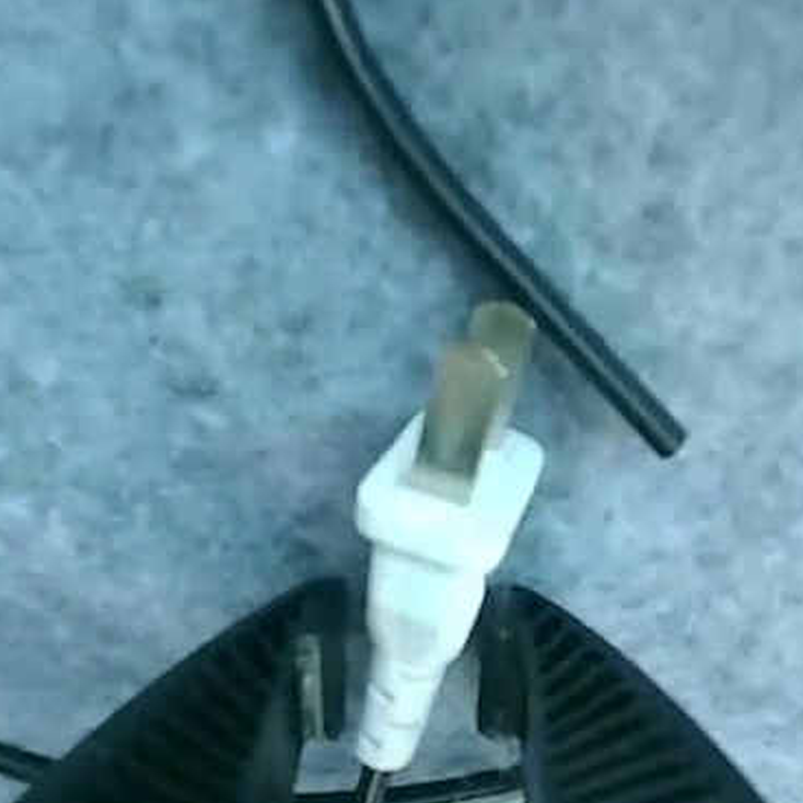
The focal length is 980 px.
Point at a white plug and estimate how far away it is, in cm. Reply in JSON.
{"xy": [445, 497], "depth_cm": 9.3}
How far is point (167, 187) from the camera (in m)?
0.095
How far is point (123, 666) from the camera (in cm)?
12.2
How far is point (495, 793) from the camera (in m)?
0.129
